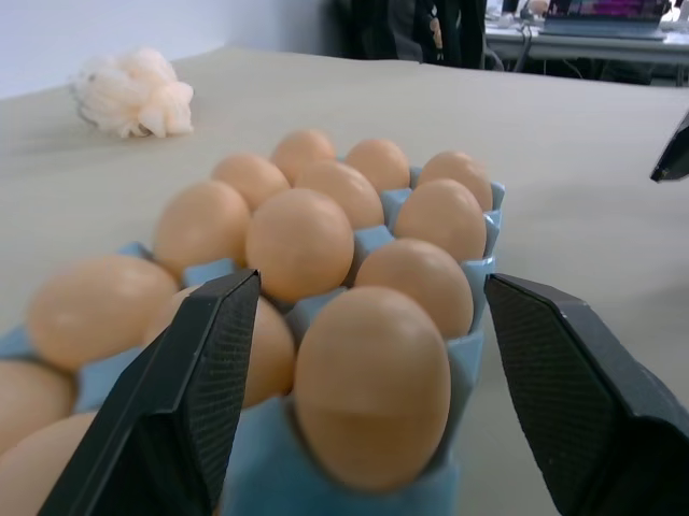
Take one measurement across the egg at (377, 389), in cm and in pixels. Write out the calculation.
True size ~ 3.8 cm
Edge pixels: (294, 389), (450, 389)
Size in the image = 450 - 294 = 156 px
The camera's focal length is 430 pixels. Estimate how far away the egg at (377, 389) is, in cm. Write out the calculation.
Depth = focal length * true size / size in the image = 430 * 3.8 / 156 = 10.5 cm
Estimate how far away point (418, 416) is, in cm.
9.6
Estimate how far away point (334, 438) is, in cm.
9.6
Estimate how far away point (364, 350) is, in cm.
10.0
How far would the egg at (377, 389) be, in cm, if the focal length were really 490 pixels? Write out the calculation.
Depth = focal length * true size / size in the image = 490 * 3.8 / 156 = 11.9 cm
